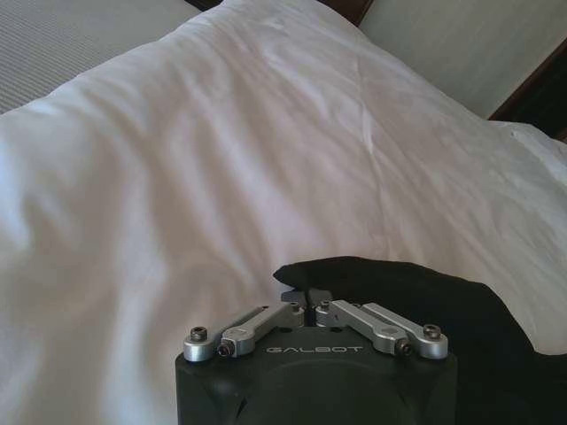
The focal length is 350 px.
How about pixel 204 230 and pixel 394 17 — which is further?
pixel 394 17

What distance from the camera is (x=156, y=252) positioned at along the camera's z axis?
0.621ft

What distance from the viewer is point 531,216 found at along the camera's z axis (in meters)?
0.589

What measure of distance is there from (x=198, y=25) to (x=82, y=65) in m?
0.230

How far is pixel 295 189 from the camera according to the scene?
294 millimetres

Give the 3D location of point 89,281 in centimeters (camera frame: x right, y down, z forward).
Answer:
(-9.0, 3.0, 16.0)

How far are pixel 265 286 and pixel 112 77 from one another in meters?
0.224

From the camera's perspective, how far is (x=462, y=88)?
10.180 feet

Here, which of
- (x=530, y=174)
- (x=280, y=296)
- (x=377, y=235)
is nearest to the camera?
(x=280, y=296)

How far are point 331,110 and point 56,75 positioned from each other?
428 millimetres

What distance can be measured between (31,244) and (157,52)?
0.280 m

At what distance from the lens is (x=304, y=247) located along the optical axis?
24.9cm

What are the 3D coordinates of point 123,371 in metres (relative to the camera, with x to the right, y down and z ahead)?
(-0.065, 0.063, 0.140)

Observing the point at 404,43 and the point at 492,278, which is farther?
the point at 404,43

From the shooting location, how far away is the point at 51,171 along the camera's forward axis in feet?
0.630

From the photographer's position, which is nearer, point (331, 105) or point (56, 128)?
point (56, 128)

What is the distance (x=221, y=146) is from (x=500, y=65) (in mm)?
3490

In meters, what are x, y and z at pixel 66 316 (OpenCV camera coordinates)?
(-0.091, 0.042, 0.144)

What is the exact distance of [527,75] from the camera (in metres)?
2.983

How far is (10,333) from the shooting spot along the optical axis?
0.129 m

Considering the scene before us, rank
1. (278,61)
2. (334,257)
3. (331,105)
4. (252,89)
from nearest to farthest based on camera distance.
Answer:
(334,257)
(252,89)
(331,105)
(278,61)

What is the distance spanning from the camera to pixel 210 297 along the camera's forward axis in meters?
0.187

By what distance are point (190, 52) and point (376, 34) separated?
117.00 inches
